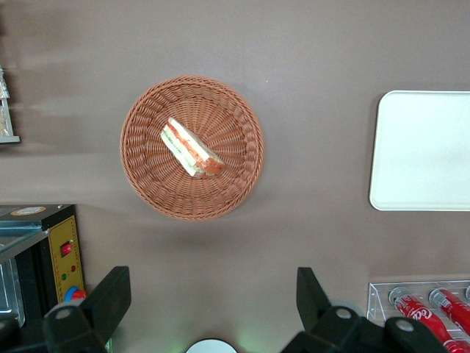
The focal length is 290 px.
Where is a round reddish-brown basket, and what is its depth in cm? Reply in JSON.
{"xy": [147, 184], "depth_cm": 61.2}
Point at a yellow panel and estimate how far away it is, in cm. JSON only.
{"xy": [62, 250], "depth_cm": 59.3}
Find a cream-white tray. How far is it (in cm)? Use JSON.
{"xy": [421, 151], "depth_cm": 63.2}
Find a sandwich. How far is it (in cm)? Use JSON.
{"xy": [191, 149], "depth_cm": 52.6}
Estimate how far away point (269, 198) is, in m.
0.652
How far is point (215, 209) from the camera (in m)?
0.612
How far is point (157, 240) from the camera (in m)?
0.670
